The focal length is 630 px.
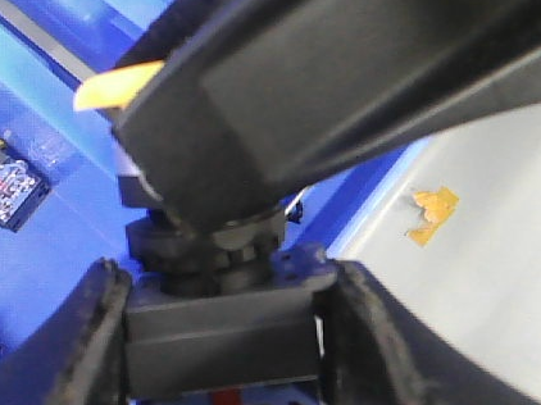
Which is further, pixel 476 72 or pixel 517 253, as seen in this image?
pixel 517 253

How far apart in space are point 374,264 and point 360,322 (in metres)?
1.070

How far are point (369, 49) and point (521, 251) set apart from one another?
45.66 inches

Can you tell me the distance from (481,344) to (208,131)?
3.667 ft

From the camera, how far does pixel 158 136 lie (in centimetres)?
8.8

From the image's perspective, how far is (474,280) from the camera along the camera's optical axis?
3.751ft

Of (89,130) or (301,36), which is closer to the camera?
(301,36)

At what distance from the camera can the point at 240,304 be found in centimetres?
10.7

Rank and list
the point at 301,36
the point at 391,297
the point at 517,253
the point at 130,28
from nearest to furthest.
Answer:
the point at 301,36 < the point at 391,297 < the point at 130,28 < the point at 517,253

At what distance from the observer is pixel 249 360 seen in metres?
0.109

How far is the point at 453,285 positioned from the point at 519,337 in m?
0.133

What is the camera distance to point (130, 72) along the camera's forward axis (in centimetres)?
11.4

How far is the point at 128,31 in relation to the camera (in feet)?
0.819

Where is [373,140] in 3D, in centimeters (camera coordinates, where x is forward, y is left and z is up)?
(8.9, -1.4, 0.9)

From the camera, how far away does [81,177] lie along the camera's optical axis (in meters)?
0.369

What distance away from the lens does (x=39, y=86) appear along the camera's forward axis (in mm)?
224

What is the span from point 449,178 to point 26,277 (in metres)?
0.968

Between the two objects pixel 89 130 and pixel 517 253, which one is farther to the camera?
pixel 517 253

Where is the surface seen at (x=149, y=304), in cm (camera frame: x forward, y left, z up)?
(10.7, 2.1, -1.7)

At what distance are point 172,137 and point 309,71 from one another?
0.021 metres

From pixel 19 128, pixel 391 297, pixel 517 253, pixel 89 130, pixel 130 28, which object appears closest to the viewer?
pixel 391 297

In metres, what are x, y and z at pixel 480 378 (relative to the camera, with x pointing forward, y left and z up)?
(0.082, -0.026, -0.021)

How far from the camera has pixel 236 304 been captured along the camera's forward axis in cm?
10.7
